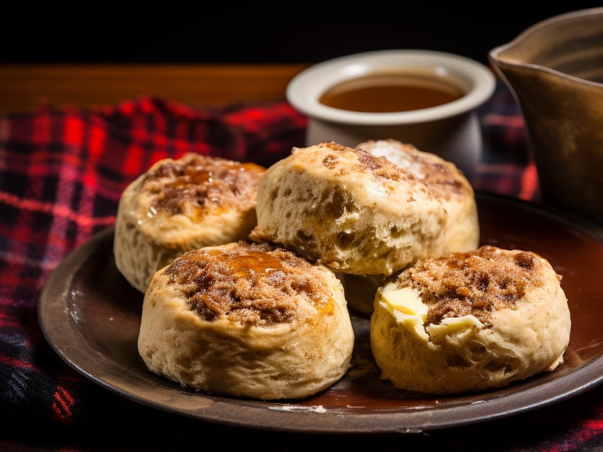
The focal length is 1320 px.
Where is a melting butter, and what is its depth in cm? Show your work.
Position in the image: (418, 314)
Opposite edges: (380, 297), (481, 326)
Size in pixels = √((481 − 380)² + (326 − 297)²) = 105 px
Actual size ≈ 3.5 cm
Depth = focal length × actual size ÷ size in pixels = 1320 × 3.5 ÷ 105 = 44.0 cm
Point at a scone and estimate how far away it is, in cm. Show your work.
Position in the image: (248, 324)
Opposite edges: (142, 313), (353, 334)
Size in pixels = √((353 − 142)² + (334 − 313)²) = 212 px
Actual size ≈ 7.0 cm
Depth = focal length × actual size ÷ size in pixels = 1320 × 7.0 ÷ 212 = 43.6 cm
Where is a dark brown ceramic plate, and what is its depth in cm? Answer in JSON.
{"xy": [361, 394], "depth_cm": 44.6}
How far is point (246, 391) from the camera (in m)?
0.431
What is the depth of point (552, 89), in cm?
52.9
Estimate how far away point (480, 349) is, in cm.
43.2
